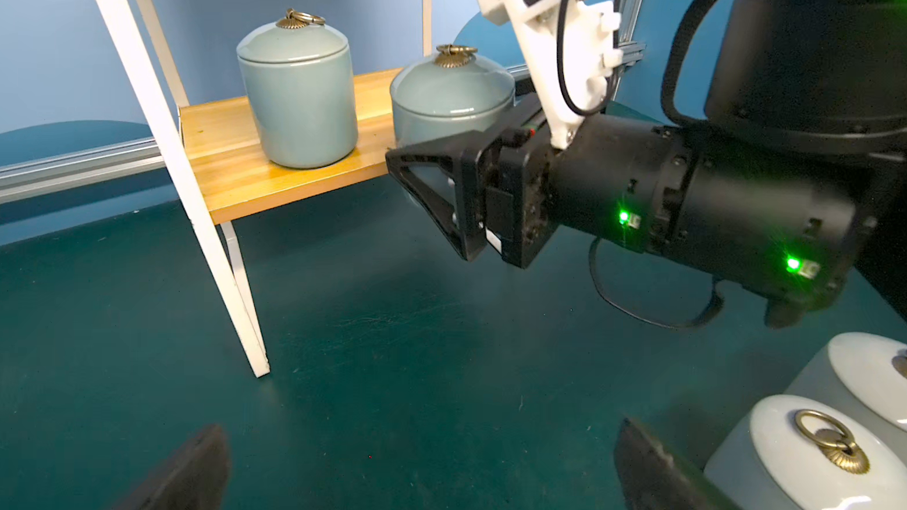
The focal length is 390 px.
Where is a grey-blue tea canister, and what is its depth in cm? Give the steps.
Position in the image: (453, 101)
Edges: (392, 101), (513, 77)
Size in pixels = √((513 - 392)² + (101 - 77)²) = 123 px
Real size ≈ 7.1 cm
Depth = focal length · real size / size in pixels = 390 · 7.1 / 123 = 22.5 cm
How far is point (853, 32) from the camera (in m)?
0.106
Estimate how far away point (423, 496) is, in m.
0.262
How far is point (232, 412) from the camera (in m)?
0.304
